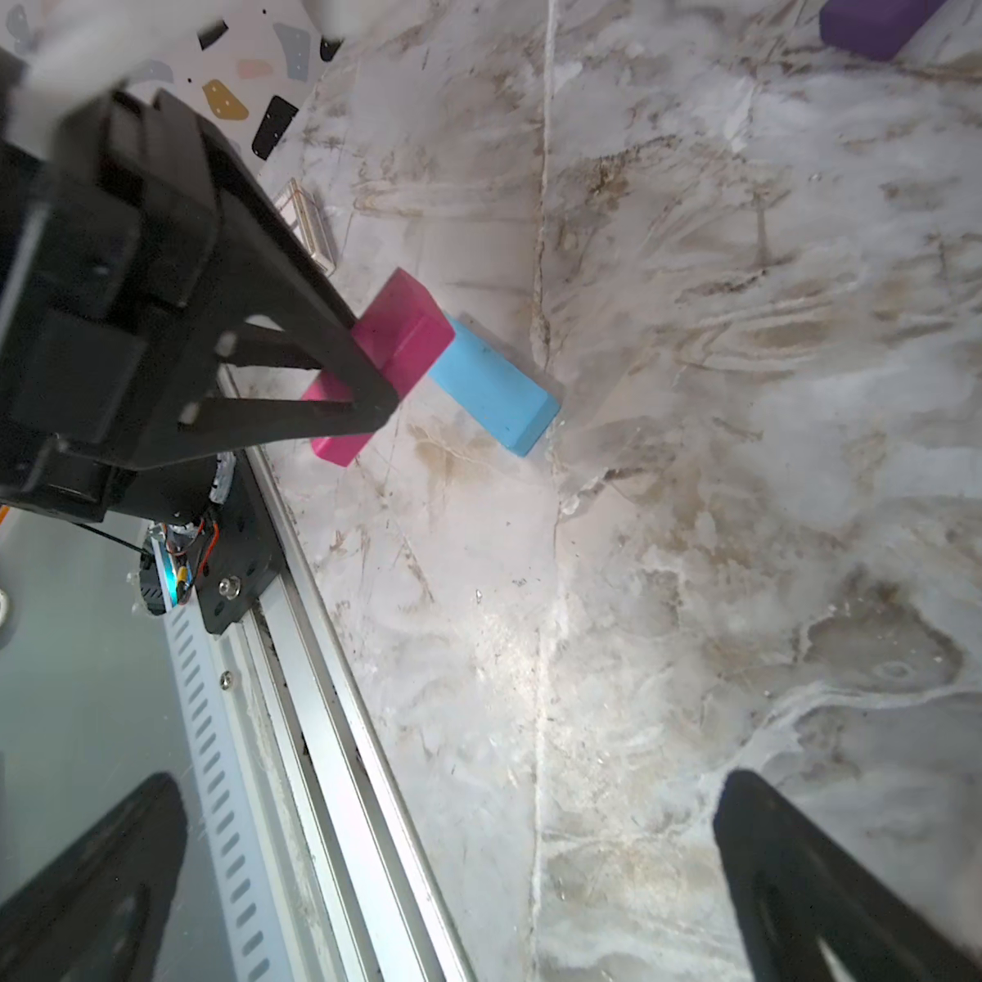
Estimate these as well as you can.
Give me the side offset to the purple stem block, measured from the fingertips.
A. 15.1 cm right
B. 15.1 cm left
A
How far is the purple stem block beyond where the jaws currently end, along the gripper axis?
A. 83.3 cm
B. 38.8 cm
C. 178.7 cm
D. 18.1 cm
D
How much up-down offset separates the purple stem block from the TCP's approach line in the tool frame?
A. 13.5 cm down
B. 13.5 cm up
B
